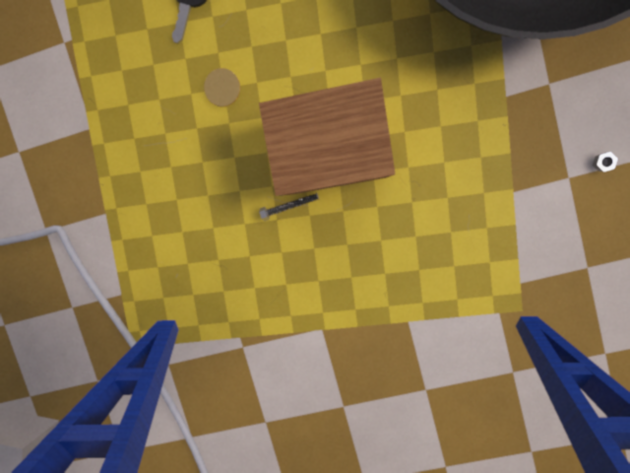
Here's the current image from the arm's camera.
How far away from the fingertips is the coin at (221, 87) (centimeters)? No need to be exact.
19 centimetres
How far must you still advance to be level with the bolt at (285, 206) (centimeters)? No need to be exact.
14 centimetres
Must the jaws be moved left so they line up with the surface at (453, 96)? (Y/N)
N
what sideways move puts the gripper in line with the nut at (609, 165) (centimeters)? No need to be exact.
right 17 centimetres
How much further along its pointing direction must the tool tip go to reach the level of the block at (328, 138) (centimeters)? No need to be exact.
11 centimetres
